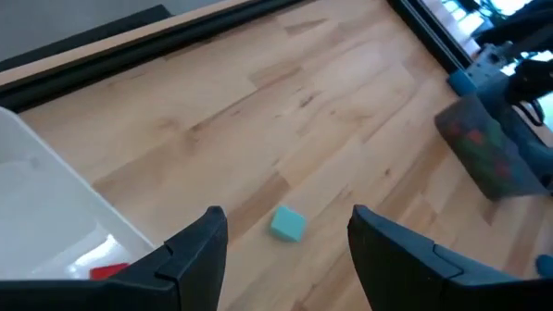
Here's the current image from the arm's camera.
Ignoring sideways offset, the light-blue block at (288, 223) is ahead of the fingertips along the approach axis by 19.7 cm.
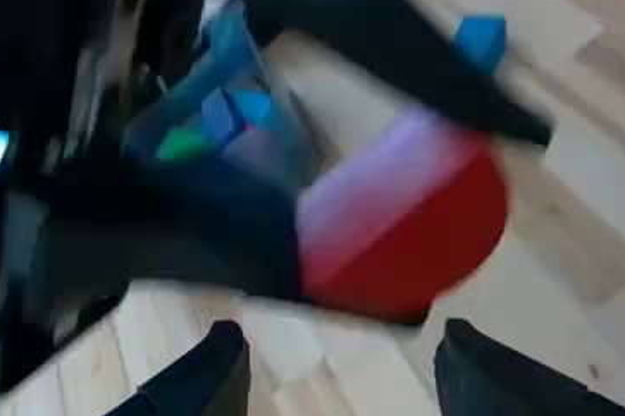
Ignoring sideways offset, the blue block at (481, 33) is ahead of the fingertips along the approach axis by 29.8 cm.
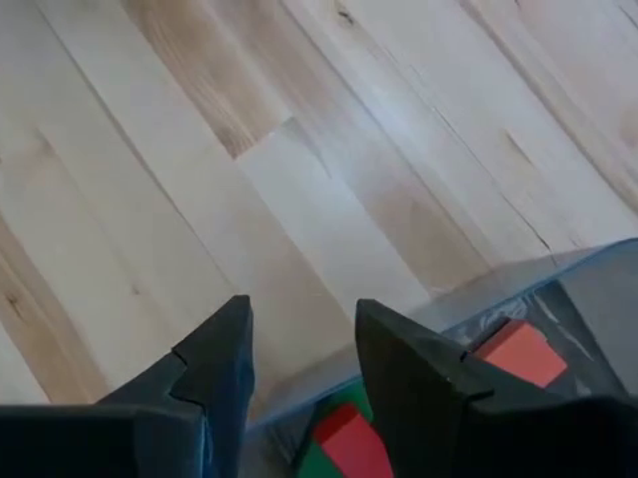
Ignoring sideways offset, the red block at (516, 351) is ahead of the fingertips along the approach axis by 8.4 cm.
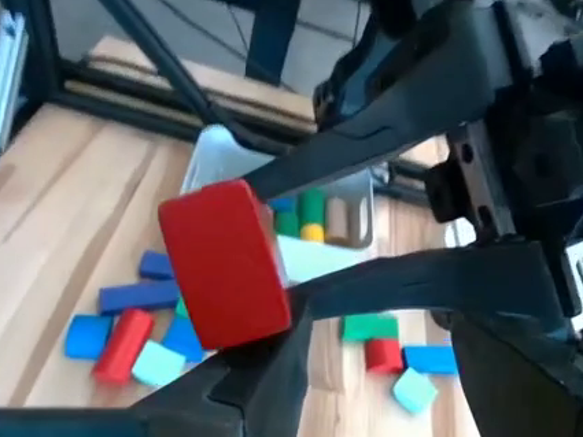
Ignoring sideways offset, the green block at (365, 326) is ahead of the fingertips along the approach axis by 31.3 cm.
